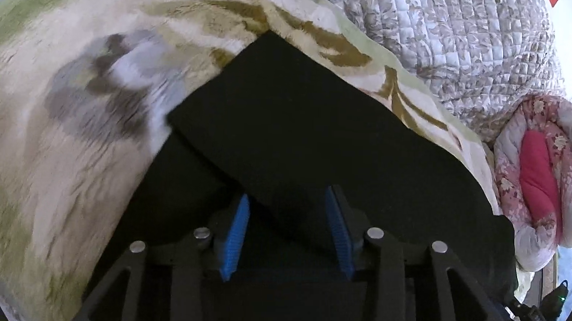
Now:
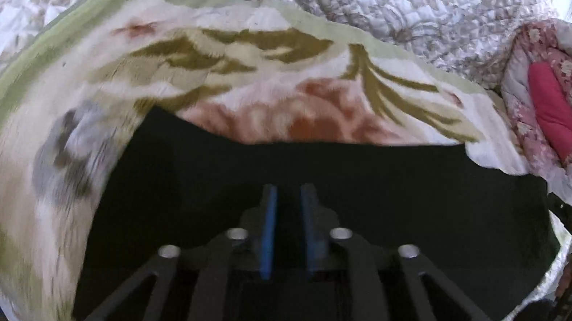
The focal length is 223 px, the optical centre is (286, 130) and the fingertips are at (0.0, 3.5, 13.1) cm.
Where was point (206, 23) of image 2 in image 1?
[279, 2]
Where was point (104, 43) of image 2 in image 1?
out of view
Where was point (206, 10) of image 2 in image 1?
out of view
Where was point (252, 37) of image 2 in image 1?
[313, 30]
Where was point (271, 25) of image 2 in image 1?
[328, 25]
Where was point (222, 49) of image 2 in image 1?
[288, 31]
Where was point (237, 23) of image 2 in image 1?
[304, 13]
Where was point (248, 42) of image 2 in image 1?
[309, 33]
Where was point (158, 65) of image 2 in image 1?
[235, 23]
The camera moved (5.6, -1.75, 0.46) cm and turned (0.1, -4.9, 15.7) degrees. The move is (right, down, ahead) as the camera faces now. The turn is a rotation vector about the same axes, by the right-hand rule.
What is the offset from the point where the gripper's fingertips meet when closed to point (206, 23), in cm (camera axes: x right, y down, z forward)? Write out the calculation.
Match in image 1: (279, 2)
Lens distortion: too large to triangulate
Depth ≈ 19.7 cm
Right of the camera ≈ -8.1 cm
Down from the camera ≈ -11.0 cm
Offset = (right, down, depth) − fingertips = (-8.1, -11.0, 19.7) − (0.0, 3.5, 13.1) = (-8.1, -14.5, 6.6) cm
Would the fingertips close on that exact spot? no
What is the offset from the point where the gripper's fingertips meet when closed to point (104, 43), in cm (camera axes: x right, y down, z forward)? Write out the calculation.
Match in image 1: out of view, so can't triangulate
Depth ≈ 15.9 cm
Right of the camera ≈ -18.9 cm
Down from the camera ≈ -9.0 cm
Offset = (right, down, depth) − fingertips = (-18.9, -9.0, 15.9) − (0.0, 3.5, 13.1) = (-18.9, -12.5, 2.8) cm
Would the fingertips close on that exact spot? no
